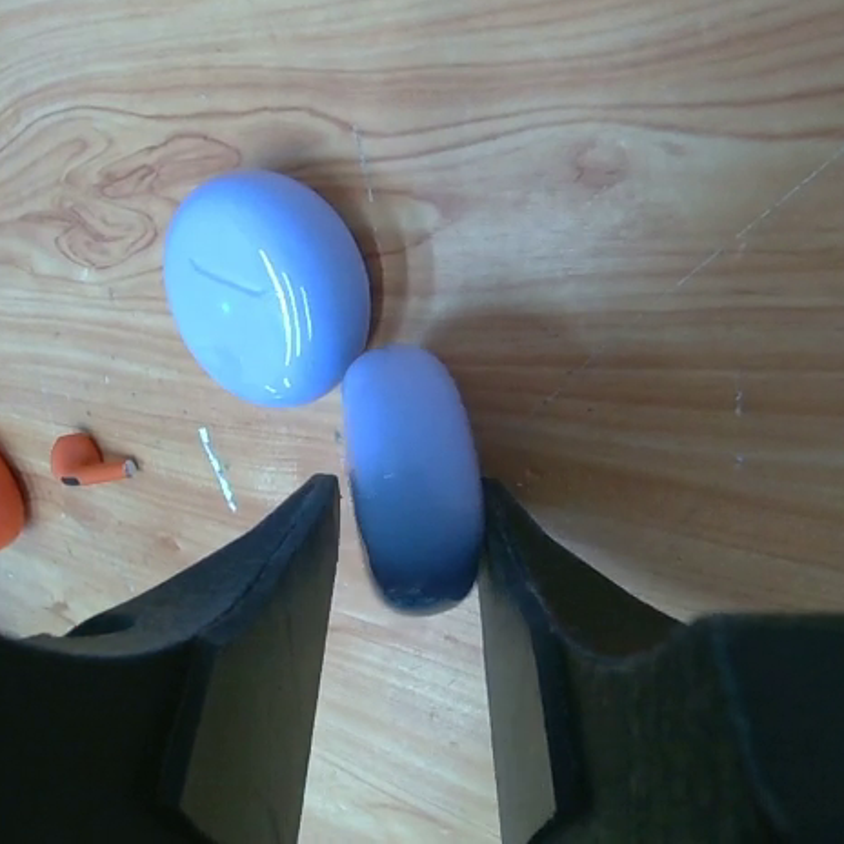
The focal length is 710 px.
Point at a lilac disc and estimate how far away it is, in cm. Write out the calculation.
Pixel: (266, 279)
Opposite edges: (248, 173), (287, 405)
Size in pixels = sqrt((287 - 248)**2 + (405 - 173)**2) = 235 px
True size ~ 4.6 cm
Depth = focal length * true size / size in pixels = 710 * 4.6 / 235 = 13.9 cm
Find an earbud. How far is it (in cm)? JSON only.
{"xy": [75, 457], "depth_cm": 22.6}
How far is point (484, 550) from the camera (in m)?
0.123
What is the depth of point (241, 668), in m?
0.077
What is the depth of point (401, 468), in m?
0.117
